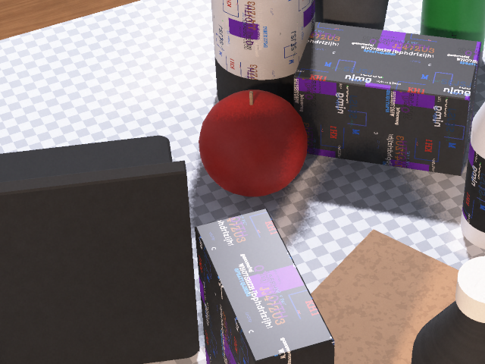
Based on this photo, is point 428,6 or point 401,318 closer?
point 401,318

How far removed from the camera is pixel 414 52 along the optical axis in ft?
2.849

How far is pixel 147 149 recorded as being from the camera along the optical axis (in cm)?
89.0

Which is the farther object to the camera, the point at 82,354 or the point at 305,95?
the point at 305,95

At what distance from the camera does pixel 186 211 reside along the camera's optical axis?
625 mm

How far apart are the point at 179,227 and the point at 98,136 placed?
0.985 feet

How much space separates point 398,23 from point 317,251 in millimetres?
274

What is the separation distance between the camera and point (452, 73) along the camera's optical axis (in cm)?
84.9

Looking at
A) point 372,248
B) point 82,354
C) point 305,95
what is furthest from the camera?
point 305,95

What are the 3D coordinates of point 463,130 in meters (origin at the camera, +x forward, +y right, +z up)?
(0.845, 0.152, 0.036)

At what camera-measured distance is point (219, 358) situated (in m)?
0.639

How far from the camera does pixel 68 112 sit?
0.945 metres

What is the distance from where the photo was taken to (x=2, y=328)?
0.696 meters

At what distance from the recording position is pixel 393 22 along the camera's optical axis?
1.018 m

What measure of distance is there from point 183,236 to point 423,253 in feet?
0.674

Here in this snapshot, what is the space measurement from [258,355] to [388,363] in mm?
190

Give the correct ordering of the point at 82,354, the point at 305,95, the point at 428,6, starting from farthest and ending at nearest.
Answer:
the point at 428,6 > the point at 305,95 > the point at 82,354

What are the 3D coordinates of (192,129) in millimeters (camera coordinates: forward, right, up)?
(924, -37, 40)

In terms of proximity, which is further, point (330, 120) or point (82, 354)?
point (330, 120)

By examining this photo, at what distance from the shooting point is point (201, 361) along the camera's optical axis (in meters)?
0.756

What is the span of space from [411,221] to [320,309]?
122 mm

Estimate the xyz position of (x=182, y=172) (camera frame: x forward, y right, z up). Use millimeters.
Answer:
(598, -29, 5)

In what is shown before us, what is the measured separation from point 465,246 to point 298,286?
27.0cm
